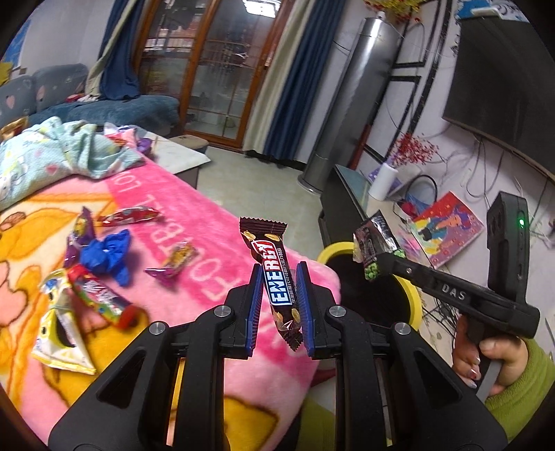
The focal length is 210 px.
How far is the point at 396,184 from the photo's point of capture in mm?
1123

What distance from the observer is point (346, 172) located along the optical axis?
1295 mm

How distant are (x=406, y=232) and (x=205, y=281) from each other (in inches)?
36.20

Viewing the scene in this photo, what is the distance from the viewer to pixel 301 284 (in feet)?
0.33

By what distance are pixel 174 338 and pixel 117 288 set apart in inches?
7.60

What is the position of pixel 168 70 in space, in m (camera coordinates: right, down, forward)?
(-1.280, -1.766, 1.802)

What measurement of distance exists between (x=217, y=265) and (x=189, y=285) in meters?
0.05

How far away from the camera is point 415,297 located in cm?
39.8

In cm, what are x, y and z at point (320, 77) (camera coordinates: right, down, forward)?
(41.0, -136.1, 166.4)

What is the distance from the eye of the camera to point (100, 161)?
0.33m

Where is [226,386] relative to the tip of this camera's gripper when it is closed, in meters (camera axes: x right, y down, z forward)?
(-0.047, 0.120, 0.021)

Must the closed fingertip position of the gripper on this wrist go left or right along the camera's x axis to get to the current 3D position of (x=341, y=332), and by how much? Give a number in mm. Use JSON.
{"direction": "right", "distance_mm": 24}

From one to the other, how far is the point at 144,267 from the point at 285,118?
195.9 centimetres

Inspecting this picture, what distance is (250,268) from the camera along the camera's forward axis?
0.942ft

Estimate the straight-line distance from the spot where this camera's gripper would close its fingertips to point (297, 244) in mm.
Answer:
1183

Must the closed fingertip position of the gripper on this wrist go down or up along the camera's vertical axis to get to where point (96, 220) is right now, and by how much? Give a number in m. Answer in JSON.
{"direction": "up", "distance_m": 0.035}

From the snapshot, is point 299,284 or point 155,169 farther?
point 155,169

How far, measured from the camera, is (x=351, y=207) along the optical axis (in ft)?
3.34

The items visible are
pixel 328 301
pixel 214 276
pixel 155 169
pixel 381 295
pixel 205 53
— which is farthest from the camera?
pixel 205 53

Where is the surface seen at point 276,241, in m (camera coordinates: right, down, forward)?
(0.000, 0.012, 0.132)

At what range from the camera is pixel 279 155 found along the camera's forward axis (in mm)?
2088

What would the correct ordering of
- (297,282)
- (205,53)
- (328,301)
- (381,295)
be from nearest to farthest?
(328,301), (297,282), (381,295), (205,53)

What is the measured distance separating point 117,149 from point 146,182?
0.434 feet

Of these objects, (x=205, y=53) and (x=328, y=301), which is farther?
(x=205, y=53)

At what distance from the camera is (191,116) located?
220.9 centimetres

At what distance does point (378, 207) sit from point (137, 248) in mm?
1039

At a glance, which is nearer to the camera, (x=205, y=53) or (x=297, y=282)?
(x=297, y=282)
